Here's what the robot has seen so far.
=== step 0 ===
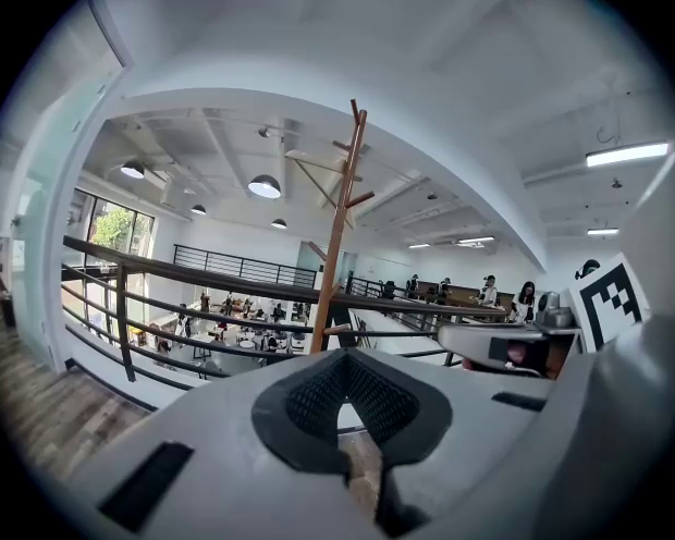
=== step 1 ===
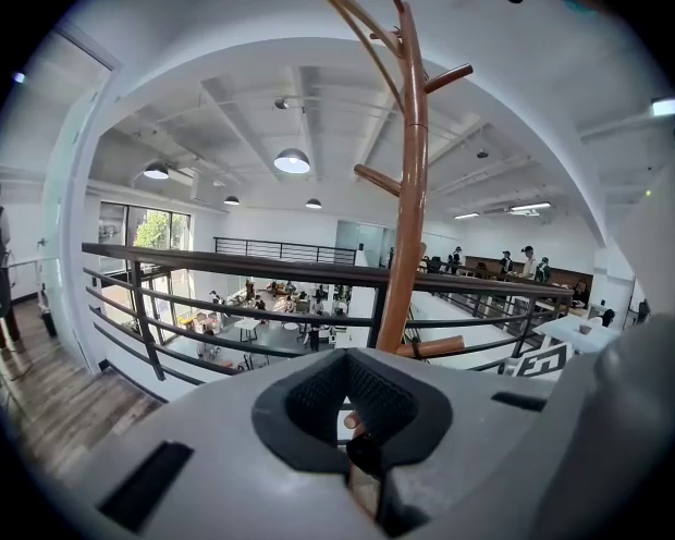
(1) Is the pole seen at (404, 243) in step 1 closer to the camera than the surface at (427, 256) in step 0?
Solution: yes
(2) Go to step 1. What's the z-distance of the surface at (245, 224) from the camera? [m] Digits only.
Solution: 5.53
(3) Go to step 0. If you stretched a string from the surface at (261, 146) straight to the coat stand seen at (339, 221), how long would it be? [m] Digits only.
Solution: 4.04
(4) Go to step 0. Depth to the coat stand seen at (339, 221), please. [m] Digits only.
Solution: 0.47
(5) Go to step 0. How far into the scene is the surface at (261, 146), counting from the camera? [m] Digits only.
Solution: 3.01
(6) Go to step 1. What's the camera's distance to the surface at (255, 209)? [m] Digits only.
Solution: 5.42
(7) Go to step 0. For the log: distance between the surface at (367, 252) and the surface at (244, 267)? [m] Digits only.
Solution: 4.60
